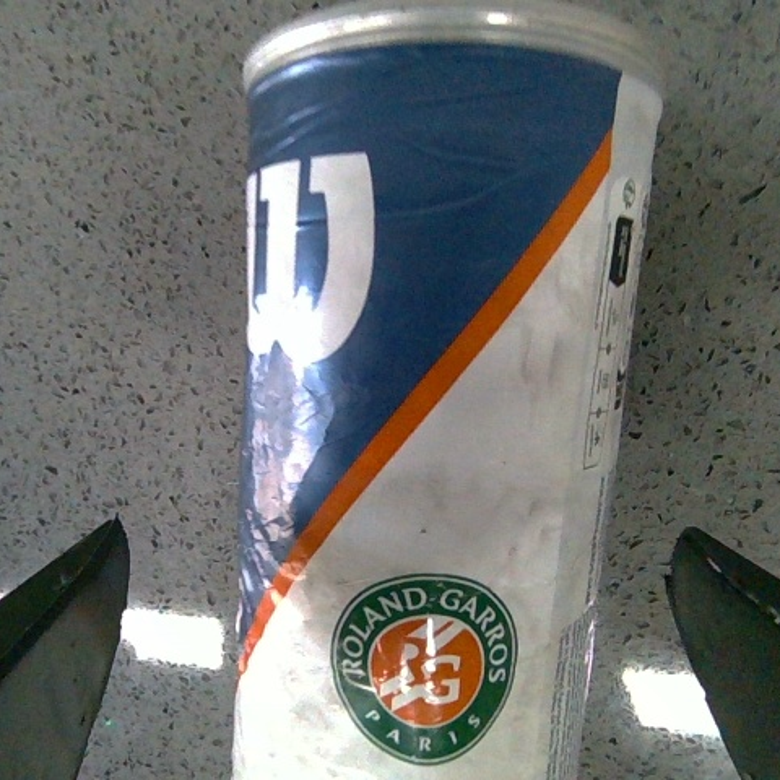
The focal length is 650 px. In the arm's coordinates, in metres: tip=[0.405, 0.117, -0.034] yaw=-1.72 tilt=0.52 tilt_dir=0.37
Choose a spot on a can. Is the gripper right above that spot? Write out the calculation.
Can: pixel (450, 179)
Going straight down, the gripper lands at: (387, 543)
Error right in the image ≈ 0.009 m
Error up in the image ≈ 0.052 m
Image right, in the arm's axes = (cos(yaw), sin(yaw)) = (cos(-1.72), sin(-1.72)) = (-0.149, -0.989)
Image up, in the arm's axes = (-sin(yaw), cos(yaw)) = (0.989, -0.149)
Move = error right × image right + error up × image up = 0.009 × (-0.149, -0.989) + 0.052 × (0.989, -0.149) = (0.050, -0.017) m
Target = tip + move = (0.405, 0.117) + (0.050, -0.017) = (0.455, 0.100) m
Length of the move = √(0.050² + (-0.017)²) = 0.053 m
Lined up (within 0.02 m)? 0.053 ≥ 0.02, so no
